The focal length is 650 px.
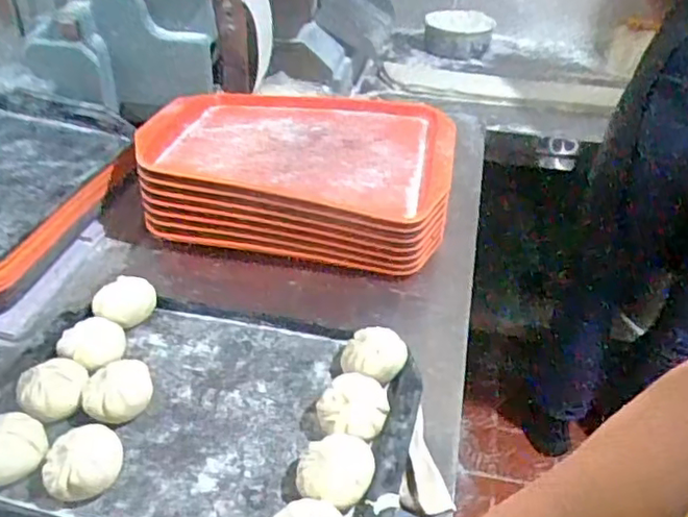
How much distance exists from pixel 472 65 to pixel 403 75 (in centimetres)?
22.8

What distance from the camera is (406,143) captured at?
957 mm

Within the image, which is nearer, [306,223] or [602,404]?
[306,223]

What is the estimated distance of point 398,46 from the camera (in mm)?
1564

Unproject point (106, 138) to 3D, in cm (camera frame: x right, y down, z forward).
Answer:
(-35.9, -18.2, 98.8)

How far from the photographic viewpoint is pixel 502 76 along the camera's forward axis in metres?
1.50

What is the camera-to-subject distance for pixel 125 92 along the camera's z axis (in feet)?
3.45

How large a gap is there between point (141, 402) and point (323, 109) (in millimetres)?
562

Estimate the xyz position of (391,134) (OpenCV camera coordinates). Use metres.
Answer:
(0.071, -0.185, 0.976)

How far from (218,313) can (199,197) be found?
0.499ft

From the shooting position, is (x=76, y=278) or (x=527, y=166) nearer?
(x=76, y=278)

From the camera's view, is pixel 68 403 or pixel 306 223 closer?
pixel 68 403

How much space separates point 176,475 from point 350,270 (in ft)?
1.18

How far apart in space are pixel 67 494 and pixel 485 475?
1085 mm

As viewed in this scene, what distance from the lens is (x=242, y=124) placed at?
1004mm

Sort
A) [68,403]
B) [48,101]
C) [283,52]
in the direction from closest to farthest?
1. [68,403]
2. [48,101]
3. [283,52]

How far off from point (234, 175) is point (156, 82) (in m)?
0.32

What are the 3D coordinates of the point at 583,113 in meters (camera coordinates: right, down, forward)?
(0.496, -0.301, 1.351)

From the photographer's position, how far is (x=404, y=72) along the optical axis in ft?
4.62

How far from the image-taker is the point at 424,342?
0.76 meters

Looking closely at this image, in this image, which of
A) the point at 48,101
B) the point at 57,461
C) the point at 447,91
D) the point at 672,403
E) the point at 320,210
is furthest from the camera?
the point at 447,91

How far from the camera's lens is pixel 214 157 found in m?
0.89

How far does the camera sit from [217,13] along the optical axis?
3.397 feet
